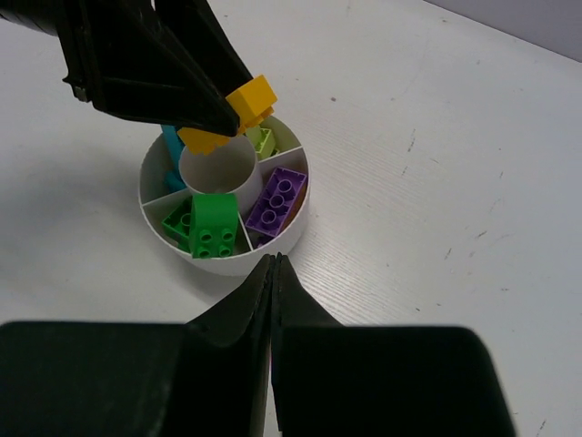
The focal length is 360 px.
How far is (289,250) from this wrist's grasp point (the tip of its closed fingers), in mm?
195

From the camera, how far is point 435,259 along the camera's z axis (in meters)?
0.37

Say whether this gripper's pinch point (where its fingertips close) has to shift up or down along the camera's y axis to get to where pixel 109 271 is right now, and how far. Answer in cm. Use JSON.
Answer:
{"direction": "down", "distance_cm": 3.4}

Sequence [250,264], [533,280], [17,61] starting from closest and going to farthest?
[250,264], [533,280], [17,61]

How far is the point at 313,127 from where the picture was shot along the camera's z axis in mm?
431

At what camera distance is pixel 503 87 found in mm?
445

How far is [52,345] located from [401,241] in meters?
0.37

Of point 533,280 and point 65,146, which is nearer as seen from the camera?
point 533,280

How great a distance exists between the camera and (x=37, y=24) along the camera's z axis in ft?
0.68

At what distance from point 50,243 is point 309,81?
1.181 ft

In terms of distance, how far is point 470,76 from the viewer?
453mm

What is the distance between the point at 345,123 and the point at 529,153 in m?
0.22

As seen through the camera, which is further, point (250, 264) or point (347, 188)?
point (347, 188)

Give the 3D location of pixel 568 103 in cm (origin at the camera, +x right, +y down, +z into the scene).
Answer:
(34.2, -14.9, 43.4)

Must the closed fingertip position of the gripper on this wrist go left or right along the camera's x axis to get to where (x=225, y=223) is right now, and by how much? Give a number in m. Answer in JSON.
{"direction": "left", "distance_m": 0.043}

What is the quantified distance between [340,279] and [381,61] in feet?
0.97

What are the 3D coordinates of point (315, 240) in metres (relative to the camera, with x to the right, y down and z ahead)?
(0.025, 0.018, 0.381)

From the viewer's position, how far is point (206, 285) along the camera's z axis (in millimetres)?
367

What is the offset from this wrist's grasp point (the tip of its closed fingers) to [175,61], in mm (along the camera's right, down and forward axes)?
(-57, -105, 43)

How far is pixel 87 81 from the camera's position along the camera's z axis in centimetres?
20.2

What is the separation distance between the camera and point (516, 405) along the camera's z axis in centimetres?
32.1

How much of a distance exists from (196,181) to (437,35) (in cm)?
39.7

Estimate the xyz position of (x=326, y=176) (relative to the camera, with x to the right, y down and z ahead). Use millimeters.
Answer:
(41, -54, 408)

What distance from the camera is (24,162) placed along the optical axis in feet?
1.39

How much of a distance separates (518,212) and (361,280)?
7.56 inches

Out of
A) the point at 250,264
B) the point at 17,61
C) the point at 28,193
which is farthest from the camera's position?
the point at 17,61

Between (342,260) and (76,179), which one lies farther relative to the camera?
(76,179)
